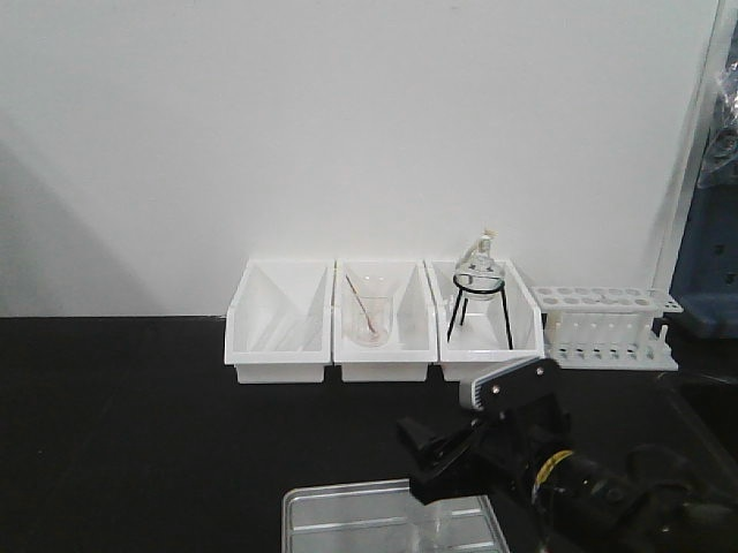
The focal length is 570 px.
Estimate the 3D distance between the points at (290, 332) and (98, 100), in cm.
48.7
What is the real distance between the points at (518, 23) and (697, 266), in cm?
52.5
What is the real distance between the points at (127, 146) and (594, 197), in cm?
79.3
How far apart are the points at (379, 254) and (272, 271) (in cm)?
19.3
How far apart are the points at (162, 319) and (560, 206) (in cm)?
74.7
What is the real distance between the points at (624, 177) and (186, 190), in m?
0.74
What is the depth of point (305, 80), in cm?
89.3
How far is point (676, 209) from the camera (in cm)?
97.1
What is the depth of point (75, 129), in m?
0.92
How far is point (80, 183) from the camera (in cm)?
95.4
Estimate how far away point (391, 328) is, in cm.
99.4
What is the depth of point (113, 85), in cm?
88.9
